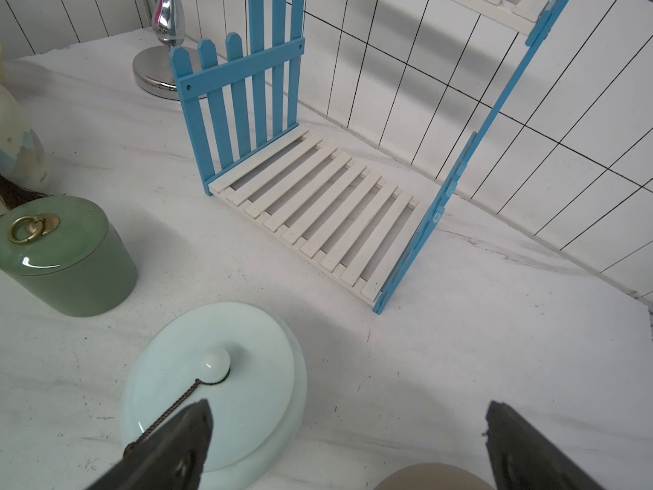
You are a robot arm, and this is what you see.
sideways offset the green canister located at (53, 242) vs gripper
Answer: left by 24.7 cm
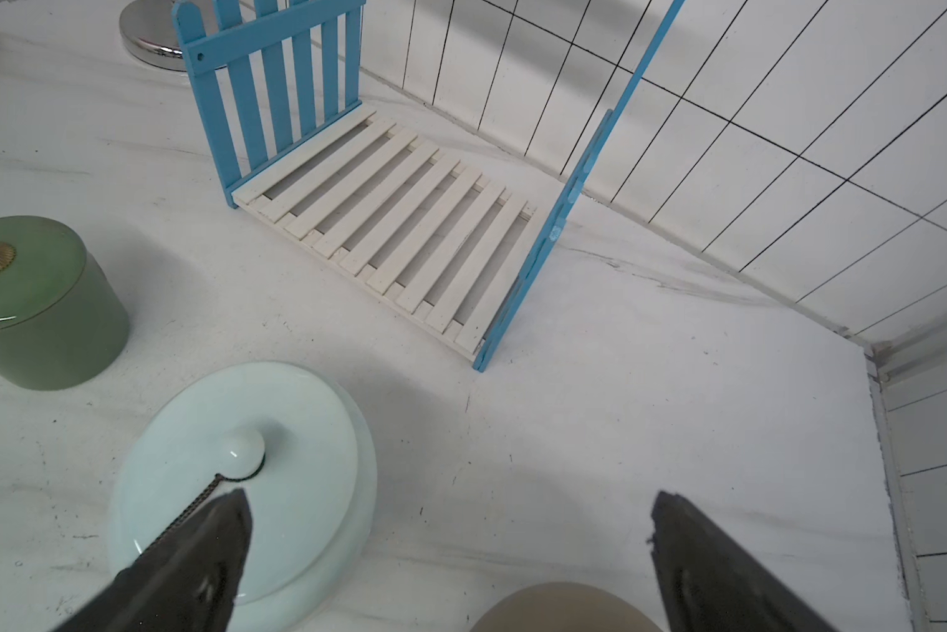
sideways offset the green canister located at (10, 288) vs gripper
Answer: left by 25.6 cm
